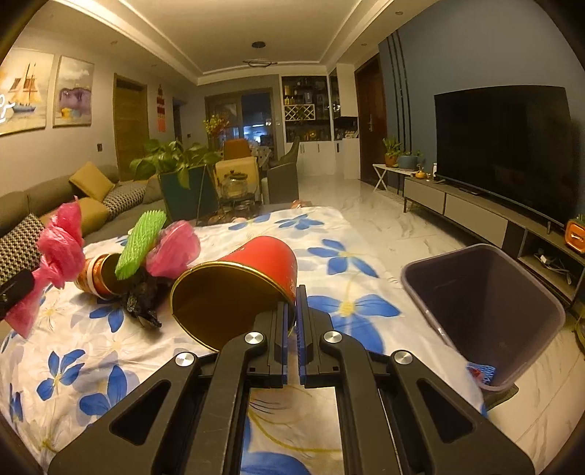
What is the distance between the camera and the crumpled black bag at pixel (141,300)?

223mm.

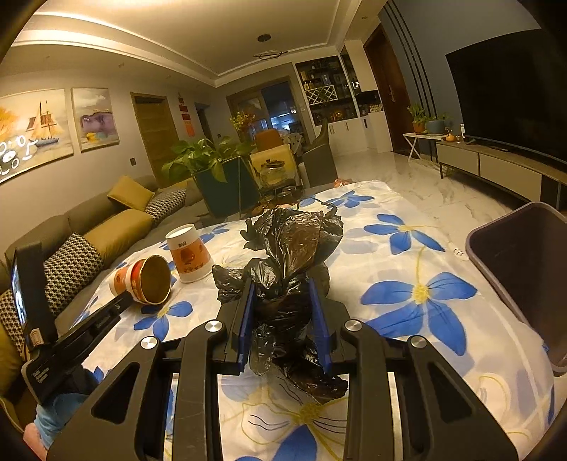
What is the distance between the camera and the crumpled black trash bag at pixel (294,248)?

132mm.

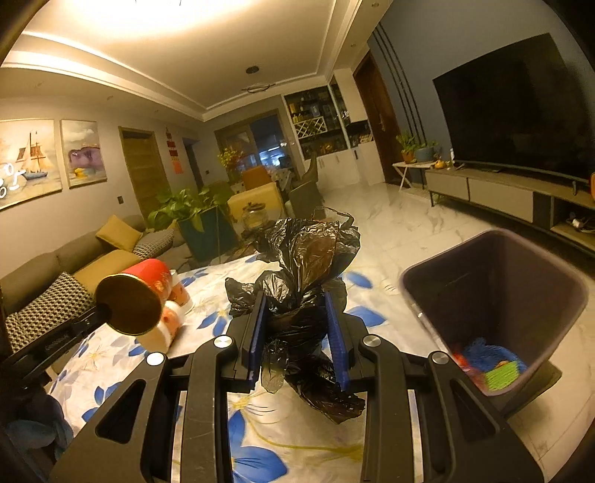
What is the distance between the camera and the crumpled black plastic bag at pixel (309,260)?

131mm.

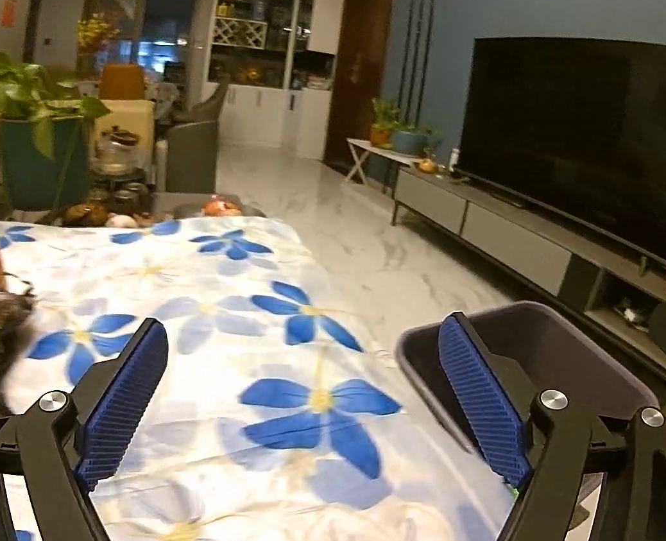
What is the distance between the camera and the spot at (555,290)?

1390mm.

